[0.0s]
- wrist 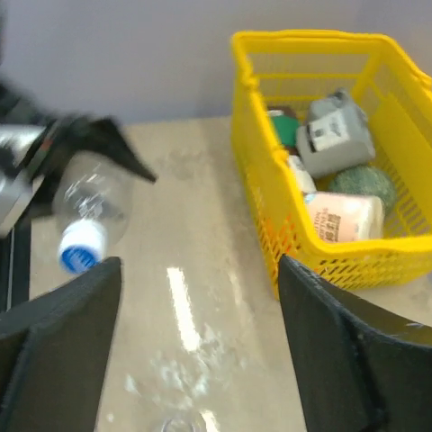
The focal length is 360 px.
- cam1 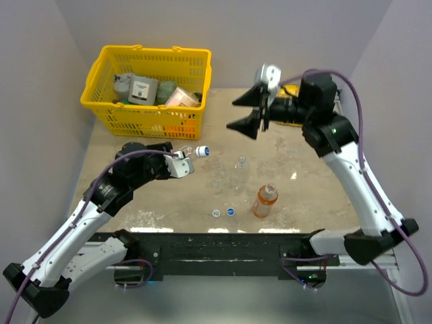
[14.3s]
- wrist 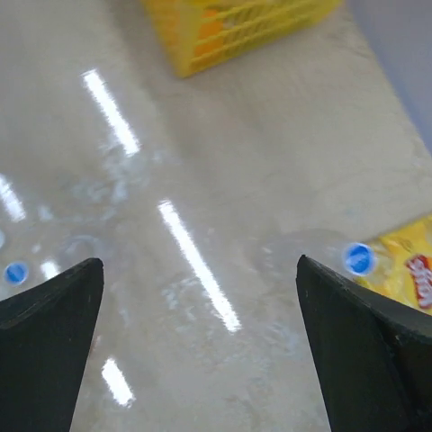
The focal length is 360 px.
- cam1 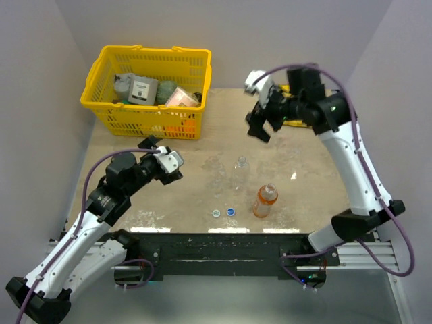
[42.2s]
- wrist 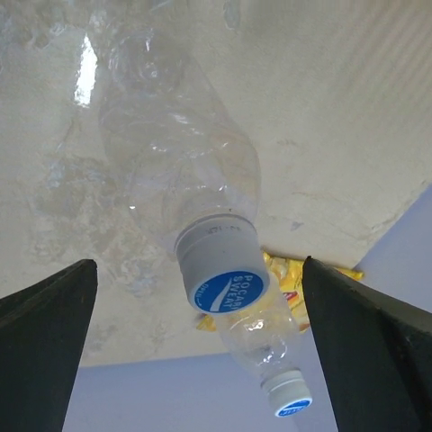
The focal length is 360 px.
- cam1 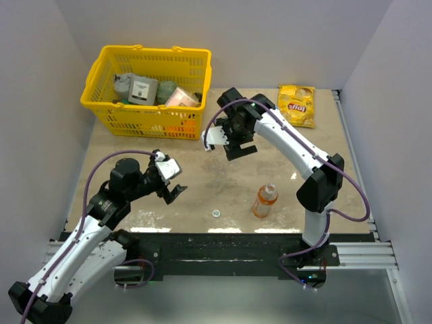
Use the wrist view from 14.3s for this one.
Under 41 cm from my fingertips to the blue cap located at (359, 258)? yes
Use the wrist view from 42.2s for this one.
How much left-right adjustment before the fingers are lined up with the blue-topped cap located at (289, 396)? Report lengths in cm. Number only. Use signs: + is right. +6.3
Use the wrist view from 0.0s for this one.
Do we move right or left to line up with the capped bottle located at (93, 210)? left
